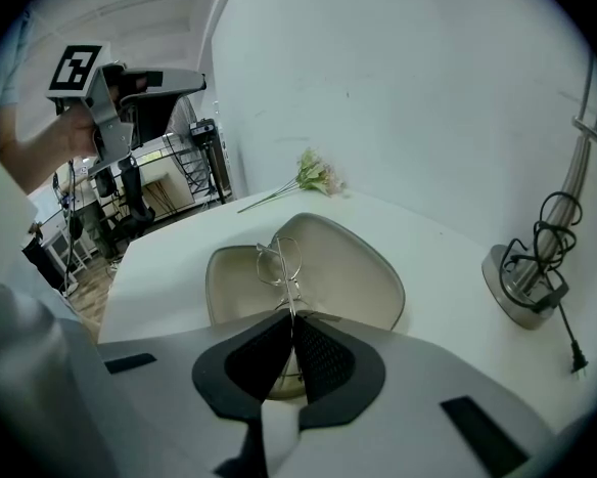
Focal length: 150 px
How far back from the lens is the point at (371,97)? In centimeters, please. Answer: 25.0 cm
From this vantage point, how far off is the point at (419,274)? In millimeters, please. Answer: 183 mm
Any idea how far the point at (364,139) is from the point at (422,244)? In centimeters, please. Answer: 27.1 cm
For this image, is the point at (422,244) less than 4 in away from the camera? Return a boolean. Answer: false
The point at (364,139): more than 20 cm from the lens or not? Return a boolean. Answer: true
